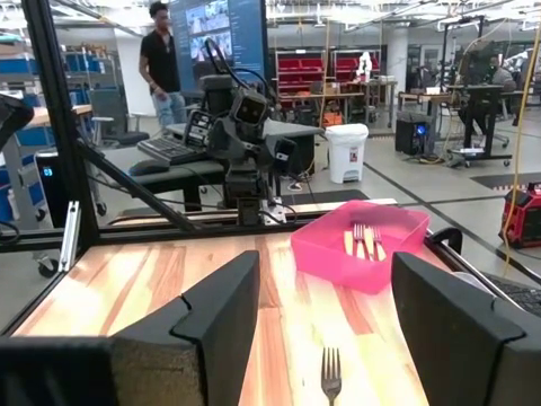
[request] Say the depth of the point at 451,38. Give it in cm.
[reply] The camera is separated from the point at 451,38 by 493.8 centimeters.
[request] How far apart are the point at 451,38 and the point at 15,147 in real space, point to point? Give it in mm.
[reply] The distance separating the point at 451,38 and the point at 15,147 is roughly 5262 millimeters.
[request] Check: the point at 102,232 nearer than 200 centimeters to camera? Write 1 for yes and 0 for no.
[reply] 1
